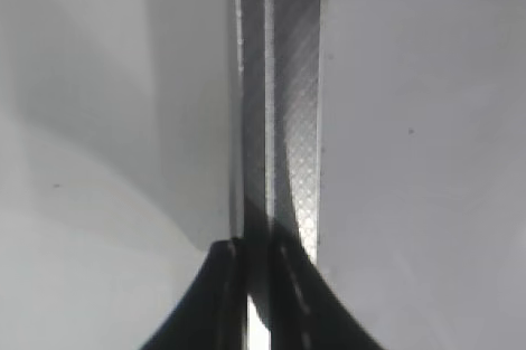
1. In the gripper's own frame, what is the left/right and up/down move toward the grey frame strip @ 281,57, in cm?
right by 0.4 cm, then up by 5.0 cm
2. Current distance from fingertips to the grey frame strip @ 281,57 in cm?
5.3 cm
